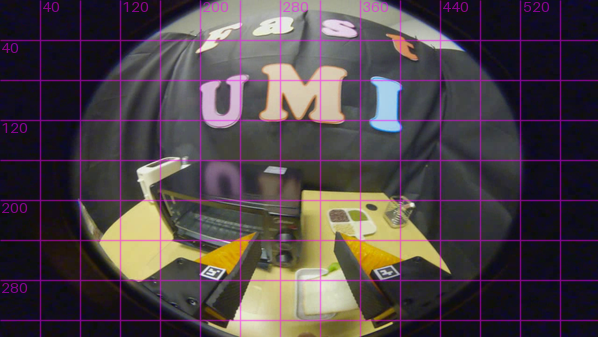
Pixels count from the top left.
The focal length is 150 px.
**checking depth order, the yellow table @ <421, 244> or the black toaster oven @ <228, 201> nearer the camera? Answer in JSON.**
{"value": "black toaster oven"}

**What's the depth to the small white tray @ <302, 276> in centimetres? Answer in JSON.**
{"value_cm": 25}

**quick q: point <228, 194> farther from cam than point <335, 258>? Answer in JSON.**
{"value": false}

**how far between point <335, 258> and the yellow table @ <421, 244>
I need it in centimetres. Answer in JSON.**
{"value_cm": 30}

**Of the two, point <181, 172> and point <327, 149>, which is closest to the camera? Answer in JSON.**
{"value": "point <181, 172>"}

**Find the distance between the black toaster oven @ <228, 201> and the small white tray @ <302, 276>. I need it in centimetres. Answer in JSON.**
{"value_cm": 23}

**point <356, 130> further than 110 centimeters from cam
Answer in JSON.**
{"value": false}

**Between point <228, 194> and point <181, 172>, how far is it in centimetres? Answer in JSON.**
{"value_cm": 19}

